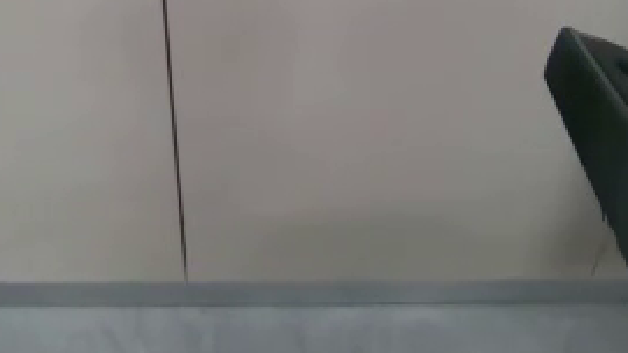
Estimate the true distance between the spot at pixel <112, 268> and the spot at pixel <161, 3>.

31.7 cm.

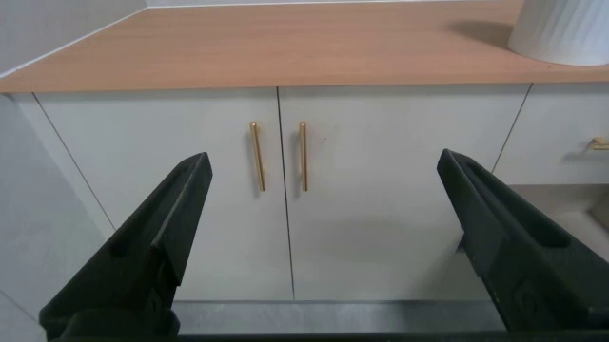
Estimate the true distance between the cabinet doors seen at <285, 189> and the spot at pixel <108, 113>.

34.4 cm.

